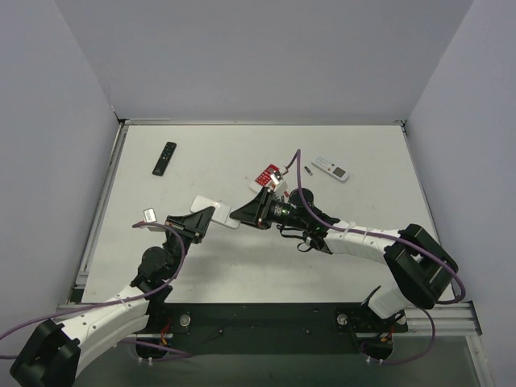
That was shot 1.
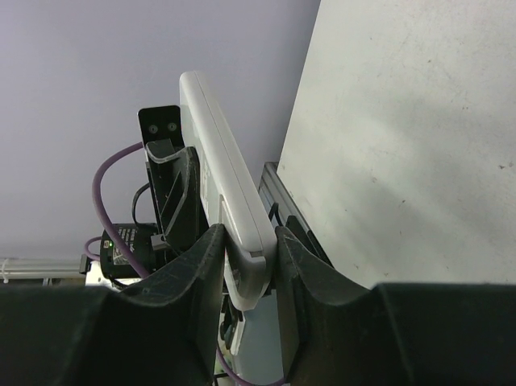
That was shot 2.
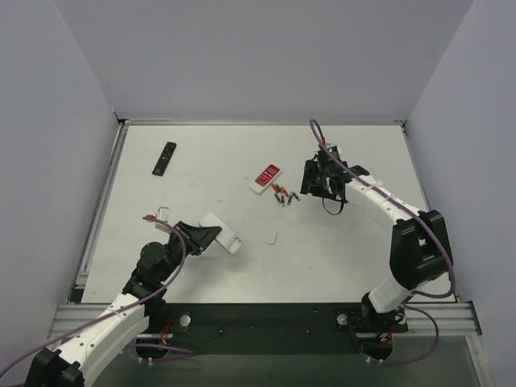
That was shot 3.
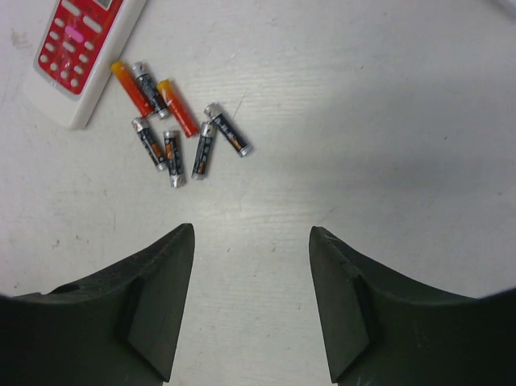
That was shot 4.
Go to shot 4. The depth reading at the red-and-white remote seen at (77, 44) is 219 millimetres.
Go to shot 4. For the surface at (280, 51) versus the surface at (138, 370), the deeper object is the surface at (280, 51).
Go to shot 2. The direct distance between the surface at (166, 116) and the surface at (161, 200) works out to 96 millimetres.
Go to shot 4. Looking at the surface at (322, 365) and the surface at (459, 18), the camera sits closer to the surface at (459, 18).
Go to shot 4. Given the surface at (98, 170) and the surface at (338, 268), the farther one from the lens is the surface at (98, 170).
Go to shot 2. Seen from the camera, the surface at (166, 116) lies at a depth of 302 millimetres.
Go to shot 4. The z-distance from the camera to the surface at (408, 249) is 221 millimetres.
